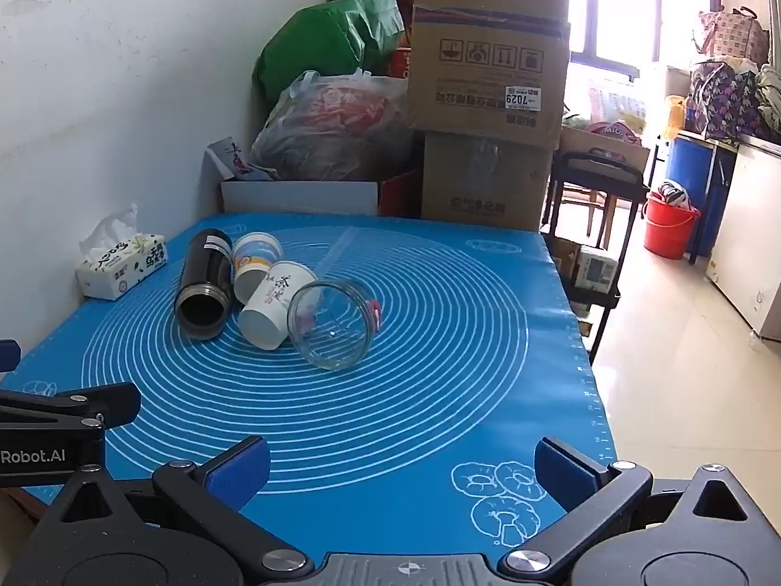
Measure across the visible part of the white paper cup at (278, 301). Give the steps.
Real size ≈ 9.7 cm
Edges: (251, 343), (302, 265)
Size in pixels = √((302 - 251)² + (343 - 265)²) = 93 px
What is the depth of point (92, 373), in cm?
35.4
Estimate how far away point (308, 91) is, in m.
0.745
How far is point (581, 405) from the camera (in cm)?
35.1
